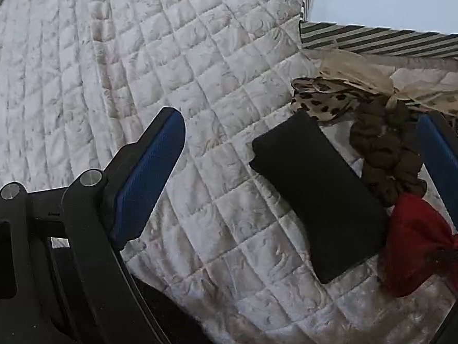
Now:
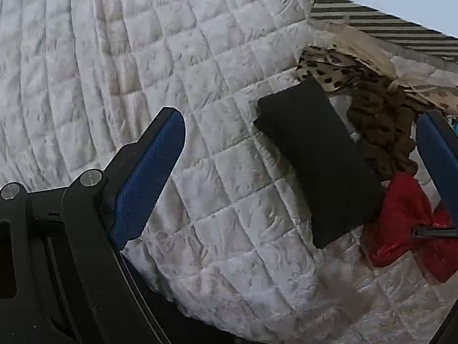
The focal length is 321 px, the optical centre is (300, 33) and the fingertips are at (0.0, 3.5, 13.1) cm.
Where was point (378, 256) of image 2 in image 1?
[396, 284]
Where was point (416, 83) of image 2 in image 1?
[417, 94]
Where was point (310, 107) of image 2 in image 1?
[301, 140]
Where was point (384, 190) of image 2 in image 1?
[389, 215]
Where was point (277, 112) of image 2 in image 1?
[269, 150]
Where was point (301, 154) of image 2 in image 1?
[296, 189]
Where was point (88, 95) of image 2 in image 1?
[101, 157]
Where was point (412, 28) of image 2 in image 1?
[407, 35]
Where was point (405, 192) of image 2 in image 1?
[416, 215]
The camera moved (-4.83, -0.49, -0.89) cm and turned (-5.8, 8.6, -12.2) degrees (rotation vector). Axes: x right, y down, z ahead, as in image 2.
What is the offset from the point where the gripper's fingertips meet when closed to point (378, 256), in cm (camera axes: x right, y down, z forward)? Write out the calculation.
Same point in image 1: (396, 284)
Lens distortion: too large to triangulate
Estimated depth: about 16.5 cm
Right of the camera: about 5.0 cm
Down from the camera: about 14.3 cm
Offset = (right, down, depth) - fingertips = (5.0, 14.3, 16.5) - (0.0, 3.5, 13.1) = (5.0, 10.8, 3.4) cm
Is that point where the fingertips would close? no
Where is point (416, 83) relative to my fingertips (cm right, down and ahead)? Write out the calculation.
Same point in image 1: (417, 94)
Lens distortion: small
Without the rotation = (417, 94) rotated by (5.8, -8.6, 12.2) degrees = (353, 76)
Shift in x = 353 - 416 = -63 px
Pixels from centre = 353 - 300 = 53 px
Depth = (focal length * move right - pixels from centre * move ahead) / shift = (321 * (-4.83) - 53 * (-0.89)) / (-63) = (-1550.43 - (-47.17)) / (-63) = -1503.26 / (-63) = 23.9 cm
Right of the camera: about 9.1 cm
Down from the camera: about 4.0 cm
Offset = (right, down, depth) - fingertips = (9.1, 4.0, 23.9) - (0.0, 3.5, 13.1) = (9.1, 0.5, 10.8) cm
Is that point where the fingertips would close? no
